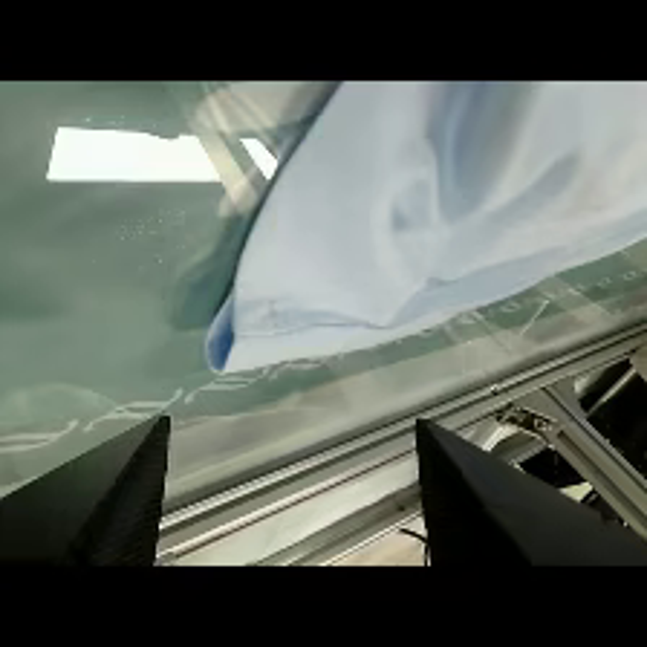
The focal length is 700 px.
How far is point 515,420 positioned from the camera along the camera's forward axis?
0.436 metres

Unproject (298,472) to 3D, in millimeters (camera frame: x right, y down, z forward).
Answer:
(-1, 66, 335)

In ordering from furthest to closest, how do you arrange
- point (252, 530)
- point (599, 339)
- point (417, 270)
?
point (599, 339)
point (252, 530)
point (417, 270)

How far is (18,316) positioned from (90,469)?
82mm

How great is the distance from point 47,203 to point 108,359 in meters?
0.059

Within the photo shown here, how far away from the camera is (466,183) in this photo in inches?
9.06

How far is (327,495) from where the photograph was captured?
1.254 feet

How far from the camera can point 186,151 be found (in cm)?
15.0

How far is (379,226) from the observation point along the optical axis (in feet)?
0.715

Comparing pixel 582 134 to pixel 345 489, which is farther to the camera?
pixel 345 489

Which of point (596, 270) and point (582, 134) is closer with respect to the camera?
point (582, 134)

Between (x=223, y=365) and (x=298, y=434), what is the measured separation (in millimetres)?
92

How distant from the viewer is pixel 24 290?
0.154 meters

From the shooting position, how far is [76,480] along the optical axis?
0.086m

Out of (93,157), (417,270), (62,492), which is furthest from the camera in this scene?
(417,270)

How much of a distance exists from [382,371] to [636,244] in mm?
202

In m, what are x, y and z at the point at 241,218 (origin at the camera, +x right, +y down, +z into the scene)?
(-0.015, -0.030, 0.176)

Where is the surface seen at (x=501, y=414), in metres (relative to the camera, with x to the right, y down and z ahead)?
(0.125, 0.050, 0.434)

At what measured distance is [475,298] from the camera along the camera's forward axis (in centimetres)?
31.0

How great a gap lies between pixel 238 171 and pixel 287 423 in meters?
0.147

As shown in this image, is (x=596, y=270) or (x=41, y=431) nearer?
(x=41, y=431)

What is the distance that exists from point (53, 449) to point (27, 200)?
9.5 cm

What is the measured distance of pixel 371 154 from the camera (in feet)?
0.620
